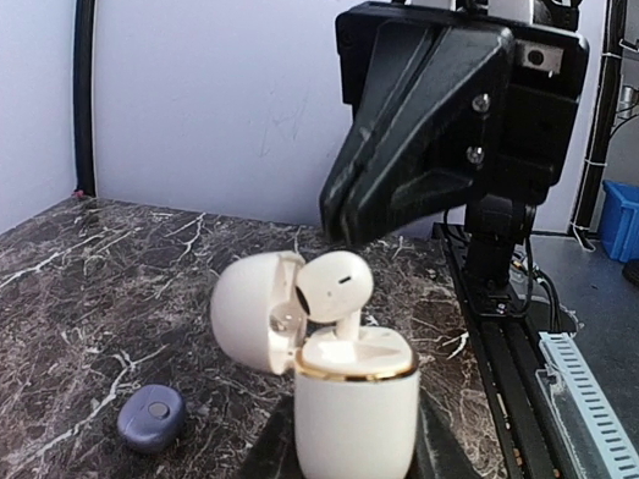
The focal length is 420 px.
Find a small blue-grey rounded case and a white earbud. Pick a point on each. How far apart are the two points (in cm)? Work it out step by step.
Small blue-grey rounded case: pixel (150, 419), depth: about 25.0 cm
White earbud: pixel (335, 285), depth: about 8.4 cm
Difference across the image: about 20.3 cm
Depth difference = 25.0 - 8.4 = 16.6 cm
Straight-line distance = sqrt(difference across the image^2 + depth difference^2) = sqrt(20.3^2 + 16.6^2) = 26.2 cm
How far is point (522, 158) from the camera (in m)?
0.153
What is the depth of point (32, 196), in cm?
62.5
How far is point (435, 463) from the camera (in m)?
0.061
